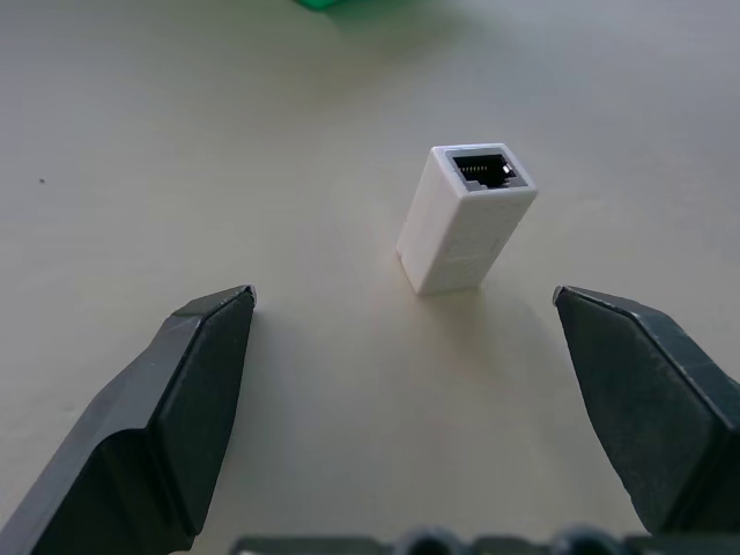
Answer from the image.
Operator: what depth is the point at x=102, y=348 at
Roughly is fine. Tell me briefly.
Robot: Measured from the camera, the point at x=102, y=348 is 93mm away.
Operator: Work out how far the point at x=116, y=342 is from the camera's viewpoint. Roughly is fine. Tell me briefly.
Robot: The range from the camera to the point at x=116, y=342 is 94mm.
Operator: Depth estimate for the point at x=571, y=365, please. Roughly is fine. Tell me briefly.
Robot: The estimated depth of the point at x=571, y=365 from the camera is 111mm.
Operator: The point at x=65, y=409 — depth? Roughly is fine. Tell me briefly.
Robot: From where the picture was taken, the point at x=65, y=409 is about 85mm away.
